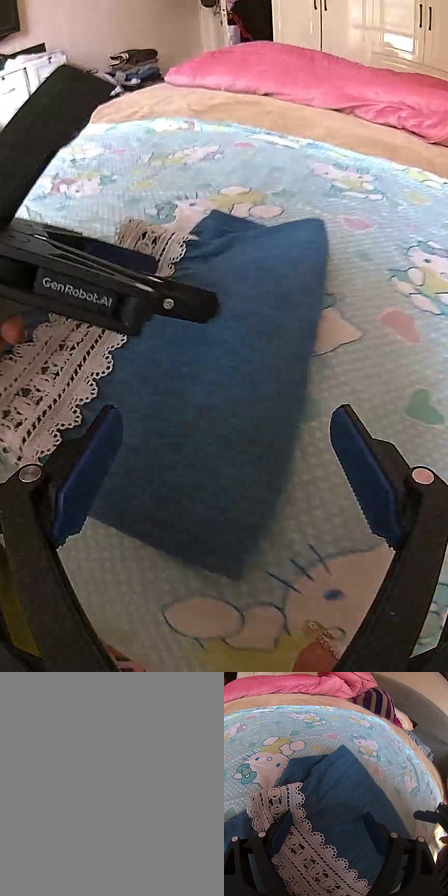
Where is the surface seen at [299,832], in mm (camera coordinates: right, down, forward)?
(-39, 52, 100)

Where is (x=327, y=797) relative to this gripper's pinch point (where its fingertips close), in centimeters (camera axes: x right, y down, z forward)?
(-0.1, -2.0, 0.3)

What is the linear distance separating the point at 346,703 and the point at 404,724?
627 millimetres

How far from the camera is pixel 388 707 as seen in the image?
62.6 centimetres

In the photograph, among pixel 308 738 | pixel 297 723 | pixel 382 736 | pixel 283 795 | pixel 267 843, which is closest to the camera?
pixel 267 843

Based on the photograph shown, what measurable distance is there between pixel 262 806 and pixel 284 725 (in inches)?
8.20

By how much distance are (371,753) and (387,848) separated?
0.758 ft

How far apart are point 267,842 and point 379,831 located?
3.59 inches

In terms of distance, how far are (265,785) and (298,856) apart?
102 millimetres

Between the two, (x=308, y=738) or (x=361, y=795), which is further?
(x=308, y=738)

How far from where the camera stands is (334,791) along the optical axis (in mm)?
139

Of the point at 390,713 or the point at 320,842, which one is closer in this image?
the point at 320,842

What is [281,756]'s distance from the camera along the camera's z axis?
157mm

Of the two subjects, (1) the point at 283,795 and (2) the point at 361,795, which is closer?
(1) the point at 283,795

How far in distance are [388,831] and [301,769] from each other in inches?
5.07

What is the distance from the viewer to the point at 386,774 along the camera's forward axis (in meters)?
0.223

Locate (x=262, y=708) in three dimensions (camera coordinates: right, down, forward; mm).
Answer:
(-251, -272, 231)

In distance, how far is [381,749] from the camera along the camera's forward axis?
286mm

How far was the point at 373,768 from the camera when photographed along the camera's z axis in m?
0.216

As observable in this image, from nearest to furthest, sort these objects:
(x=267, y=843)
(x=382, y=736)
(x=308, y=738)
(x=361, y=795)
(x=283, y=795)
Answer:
(x=267, y=843), (x=283, y=795), (x=361, y=795), (x=308, y=738), (x=382, y=736)

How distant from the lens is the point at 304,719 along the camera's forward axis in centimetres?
24.5

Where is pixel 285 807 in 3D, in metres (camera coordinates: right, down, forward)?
(-0.055, 0.026, 0.105)

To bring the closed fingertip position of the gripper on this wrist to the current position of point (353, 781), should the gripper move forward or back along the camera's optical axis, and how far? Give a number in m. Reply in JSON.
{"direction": "forward", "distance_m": 0.025}

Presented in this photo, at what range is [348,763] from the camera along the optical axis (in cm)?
16.8

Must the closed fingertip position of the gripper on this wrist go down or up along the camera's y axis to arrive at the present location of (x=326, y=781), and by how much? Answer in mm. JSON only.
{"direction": "up", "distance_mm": 39}

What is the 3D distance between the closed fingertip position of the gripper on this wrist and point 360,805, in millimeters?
46

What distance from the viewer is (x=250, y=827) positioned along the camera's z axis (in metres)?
0.080
